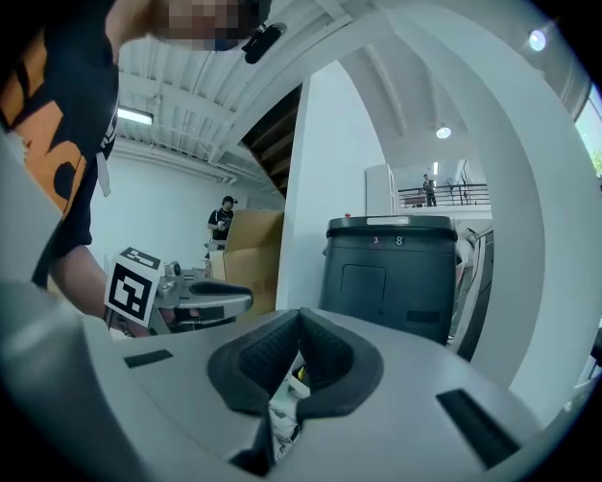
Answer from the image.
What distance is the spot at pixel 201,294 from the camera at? 16.8 centimeters
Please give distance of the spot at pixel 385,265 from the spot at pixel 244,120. 221.8 centimeters
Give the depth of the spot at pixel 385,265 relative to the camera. 46.7 centimeters
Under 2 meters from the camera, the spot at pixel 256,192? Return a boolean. false
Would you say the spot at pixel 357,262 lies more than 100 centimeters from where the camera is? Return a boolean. false
